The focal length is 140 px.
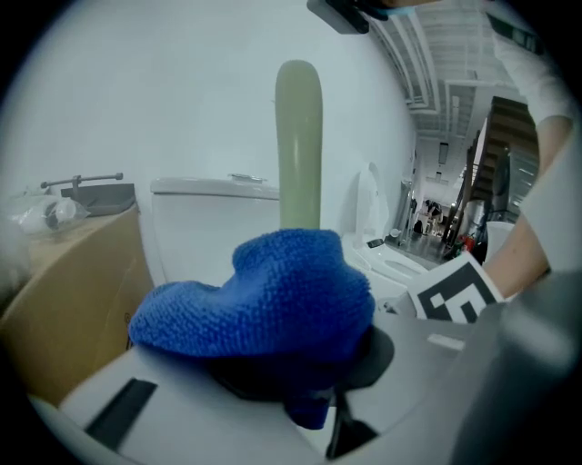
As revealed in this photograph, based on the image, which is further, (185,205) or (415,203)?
(415,203)

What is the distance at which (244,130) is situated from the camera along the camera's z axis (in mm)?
393

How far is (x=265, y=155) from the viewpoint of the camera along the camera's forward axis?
18.49 inches

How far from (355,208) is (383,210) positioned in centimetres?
24.1

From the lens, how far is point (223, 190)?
22.2cm

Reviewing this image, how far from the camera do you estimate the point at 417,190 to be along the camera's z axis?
5.384ft

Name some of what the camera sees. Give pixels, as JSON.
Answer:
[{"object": "brush", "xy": [299, 146]}, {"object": "blue cloth", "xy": [265, 291]}]

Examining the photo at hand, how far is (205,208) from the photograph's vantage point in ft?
0.704

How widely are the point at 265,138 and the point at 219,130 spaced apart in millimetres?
168

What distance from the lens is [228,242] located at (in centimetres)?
26.2

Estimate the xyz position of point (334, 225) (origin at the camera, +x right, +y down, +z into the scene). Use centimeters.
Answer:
(25.8, -3.9, 82.7)

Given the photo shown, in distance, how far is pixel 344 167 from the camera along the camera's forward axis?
0.738 metres

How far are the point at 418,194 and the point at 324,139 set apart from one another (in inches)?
84.98

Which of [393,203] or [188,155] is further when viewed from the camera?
[393,203]

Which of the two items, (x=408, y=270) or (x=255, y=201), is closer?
(x=255, y=201)

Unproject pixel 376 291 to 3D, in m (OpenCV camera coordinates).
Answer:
(0.425, 0.303, 0.595)

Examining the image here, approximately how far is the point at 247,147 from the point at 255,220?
1.034 ft

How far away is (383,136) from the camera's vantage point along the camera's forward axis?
0.971m
